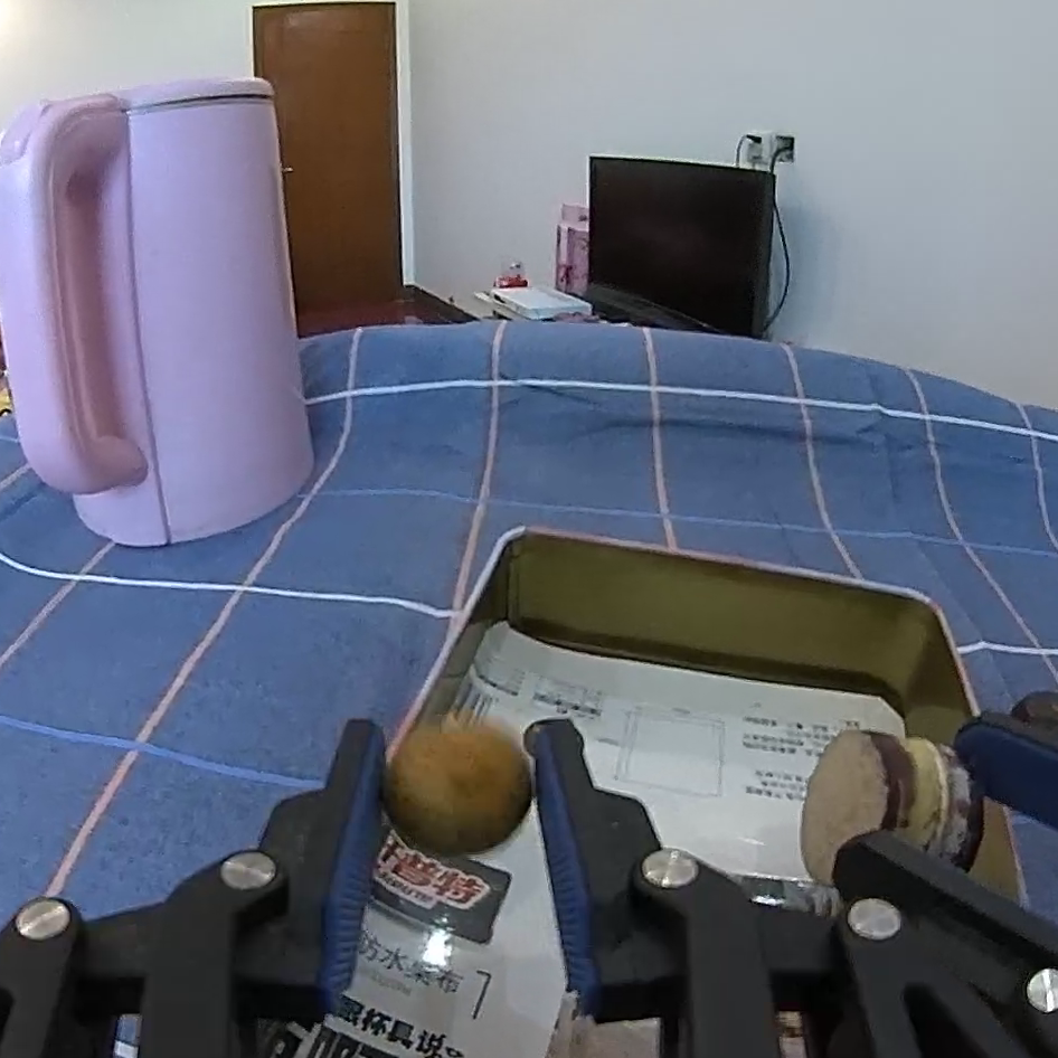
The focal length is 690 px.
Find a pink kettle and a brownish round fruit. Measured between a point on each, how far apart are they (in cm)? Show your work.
Pink kettle: at (137, 209), depth ≈ 22.7 cm
Brownish round fruit: at (460, 780), depth ≈ 10.5 cm
Difference across the image ≈ 22.0 cm
Depth difference = 22.7 - 10.5 = 12.2 cm
Distance = sqrt(difference across the image^2 + depth difference^2) = sqrt(22.0^2 + 12.2^2) = 25.2 cm
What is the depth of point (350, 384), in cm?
40.0
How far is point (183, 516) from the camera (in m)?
0.304
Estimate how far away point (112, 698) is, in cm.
21.4
